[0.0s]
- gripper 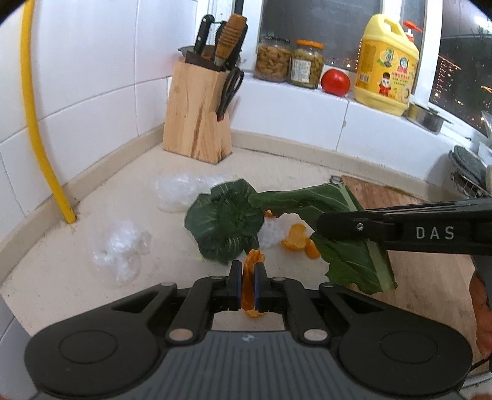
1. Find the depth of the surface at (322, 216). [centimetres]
16.8cm
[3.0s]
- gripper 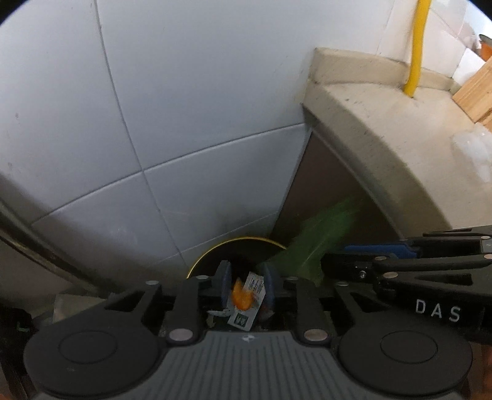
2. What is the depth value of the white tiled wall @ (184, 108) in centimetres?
19.5cm
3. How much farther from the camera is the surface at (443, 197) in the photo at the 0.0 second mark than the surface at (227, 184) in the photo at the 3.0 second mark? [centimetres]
11.8cm
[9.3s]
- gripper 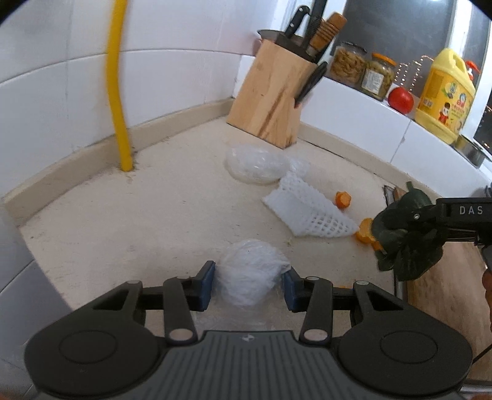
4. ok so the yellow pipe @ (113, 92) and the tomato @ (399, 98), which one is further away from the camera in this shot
The tomato
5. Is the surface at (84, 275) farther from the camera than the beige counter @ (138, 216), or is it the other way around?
The beige counter @ (138, 216)
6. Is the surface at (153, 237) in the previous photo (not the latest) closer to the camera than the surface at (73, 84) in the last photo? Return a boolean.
False
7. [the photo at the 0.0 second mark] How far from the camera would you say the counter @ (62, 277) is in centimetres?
22.0cm
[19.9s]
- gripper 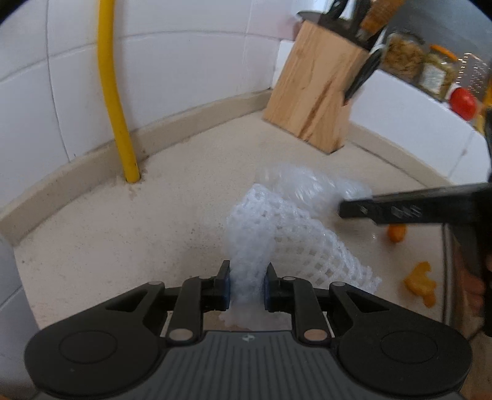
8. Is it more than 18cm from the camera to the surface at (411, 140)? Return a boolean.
True
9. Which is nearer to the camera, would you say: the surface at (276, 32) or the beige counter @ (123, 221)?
The beige counter @ (123, 221)
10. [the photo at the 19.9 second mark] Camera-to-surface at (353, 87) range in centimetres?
29.6cm
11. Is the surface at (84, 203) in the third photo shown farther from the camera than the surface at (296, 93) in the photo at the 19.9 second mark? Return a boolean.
False
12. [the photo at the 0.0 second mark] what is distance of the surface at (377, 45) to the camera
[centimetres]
32.2cm
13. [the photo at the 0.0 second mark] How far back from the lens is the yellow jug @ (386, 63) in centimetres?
33.7cm
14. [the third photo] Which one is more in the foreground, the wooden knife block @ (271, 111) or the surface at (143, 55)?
The surface at (143, 55)
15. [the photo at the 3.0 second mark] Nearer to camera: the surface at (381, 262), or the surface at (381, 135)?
The surface at (381, 262)
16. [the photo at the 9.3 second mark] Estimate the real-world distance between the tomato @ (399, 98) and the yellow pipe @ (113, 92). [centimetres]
57.7cm
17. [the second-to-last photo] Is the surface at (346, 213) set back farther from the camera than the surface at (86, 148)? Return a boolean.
True
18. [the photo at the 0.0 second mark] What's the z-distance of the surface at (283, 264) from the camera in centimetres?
28.6cm
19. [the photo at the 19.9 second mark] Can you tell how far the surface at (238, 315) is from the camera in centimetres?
12.5cm
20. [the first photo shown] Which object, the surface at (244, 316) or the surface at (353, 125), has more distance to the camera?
The surface at (353, 125)
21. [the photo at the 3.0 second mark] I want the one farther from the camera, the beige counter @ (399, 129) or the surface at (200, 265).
The surface at (200, 265)
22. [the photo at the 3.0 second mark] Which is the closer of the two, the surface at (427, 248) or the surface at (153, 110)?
The surface at (427, 248)
